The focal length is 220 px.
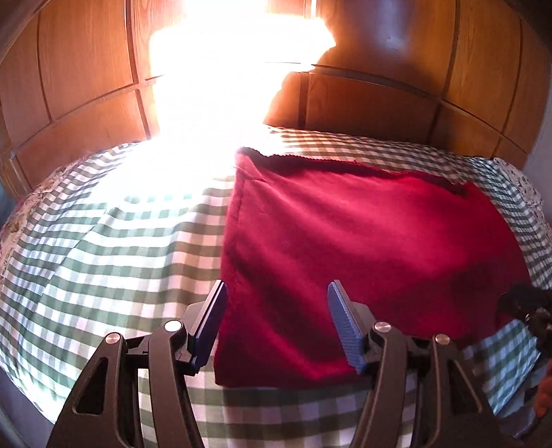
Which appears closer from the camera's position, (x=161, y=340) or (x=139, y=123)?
(x=161, y=340)

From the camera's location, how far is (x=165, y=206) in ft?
0.858

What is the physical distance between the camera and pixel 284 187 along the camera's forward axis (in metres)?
0.215

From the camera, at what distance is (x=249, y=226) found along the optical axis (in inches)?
6.77

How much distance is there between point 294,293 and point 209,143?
0.361 meters

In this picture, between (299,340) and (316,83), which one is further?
(316,83)

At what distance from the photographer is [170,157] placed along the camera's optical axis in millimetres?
353

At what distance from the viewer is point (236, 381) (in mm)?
109

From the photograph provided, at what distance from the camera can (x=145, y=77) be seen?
1.209 feet

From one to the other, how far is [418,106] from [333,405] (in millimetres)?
621

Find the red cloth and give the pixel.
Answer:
(364, 250)

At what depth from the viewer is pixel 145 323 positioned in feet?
0.508

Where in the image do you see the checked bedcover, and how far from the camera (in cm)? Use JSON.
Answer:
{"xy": [110, 257], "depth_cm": 20.3}

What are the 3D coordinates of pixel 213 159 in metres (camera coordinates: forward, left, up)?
(0.345, 0.107, 0.112)

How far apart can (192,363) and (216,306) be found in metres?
0.037

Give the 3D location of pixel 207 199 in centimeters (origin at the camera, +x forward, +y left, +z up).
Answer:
(26.5, 8.8, 3.1)

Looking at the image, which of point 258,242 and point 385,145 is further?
point 385,145

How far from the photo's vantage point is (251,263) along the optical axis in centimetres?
15.1

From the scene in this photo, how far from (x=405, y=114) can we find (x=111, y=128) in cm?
81.1
